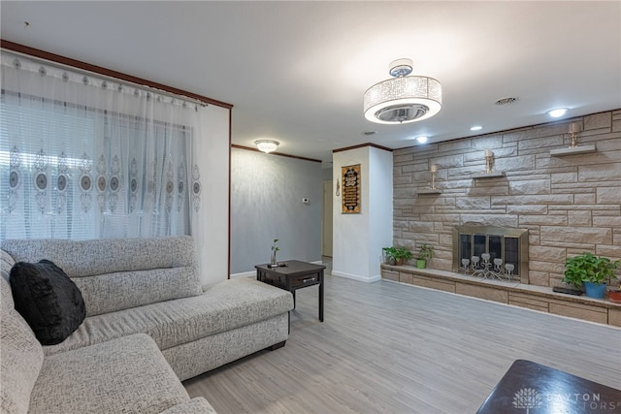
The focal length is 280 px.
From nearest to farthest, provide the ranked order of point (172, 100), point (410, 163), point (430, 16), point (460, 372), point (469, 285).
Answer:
1. point (430, 16)
2. point (460, 372)
3. point (172, 100)
4. point (469, 285)
5. point (410, 163)

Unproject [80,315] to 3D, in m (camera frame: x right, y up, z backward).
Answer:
(-1.44, -0.68, -1.76)

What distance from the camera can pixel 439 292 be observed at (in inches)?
169

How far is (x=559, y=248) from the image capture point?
11.7 ft

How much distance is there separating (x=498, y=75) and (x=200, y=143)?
279 centimetres

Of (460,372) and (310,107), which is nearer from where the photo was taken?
(460,372)

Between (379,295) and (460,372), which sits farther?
(379,295)

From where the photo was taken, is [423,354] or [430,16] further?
[423,354]

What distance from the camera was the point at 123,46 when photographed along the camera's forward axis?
6.57 feet

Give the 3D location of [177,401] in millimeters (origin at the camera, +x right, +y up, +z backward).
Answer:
(-550, -804, -1157)

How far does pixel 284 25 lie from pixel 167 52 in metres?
0.96

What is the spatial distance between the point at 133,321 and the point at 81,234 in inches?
36.1

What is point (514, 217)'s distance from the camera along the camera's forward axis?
3.95 metres

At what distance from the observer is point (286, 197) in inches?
234

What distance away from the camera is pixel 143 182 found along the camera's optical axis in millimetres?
2516

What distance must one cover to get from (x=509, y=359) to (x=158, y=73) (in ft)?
12.5

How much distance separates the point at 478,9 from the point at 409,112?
2.51ft

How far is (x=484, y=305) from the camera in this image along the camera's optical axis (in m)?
3.67

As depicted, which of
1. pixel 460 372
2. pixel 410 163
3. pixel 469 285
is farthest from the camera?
pixel 410 163

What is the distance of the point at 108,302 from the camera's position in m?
2.01

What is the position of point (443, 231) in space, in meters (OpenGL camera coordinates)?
(2.22, -0.40, -4.67)

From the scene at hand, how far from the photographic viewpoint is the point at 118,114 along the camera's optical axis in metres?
2.40

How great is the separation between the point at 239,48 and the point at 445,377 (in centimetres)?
285
